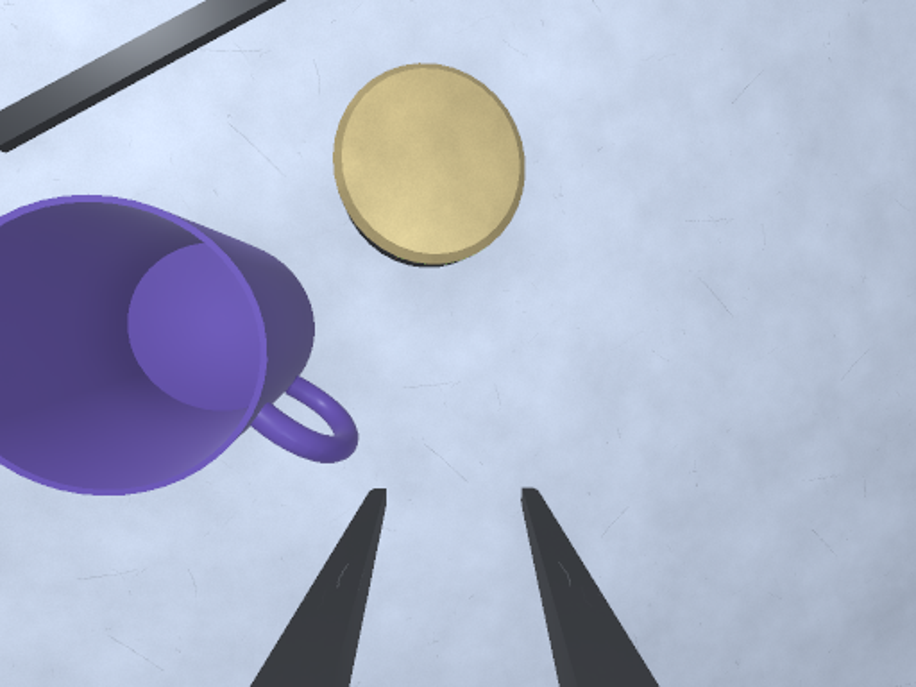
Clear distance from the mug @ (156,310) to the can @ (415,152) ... 0.038 metres
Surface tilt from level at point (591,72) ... 0 degrees
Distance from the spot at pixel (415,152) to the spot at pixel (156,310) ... 0.140 metres
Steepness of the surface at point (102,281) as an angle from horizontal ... 90 degrees
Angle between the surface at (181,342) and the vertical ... 90 degrees
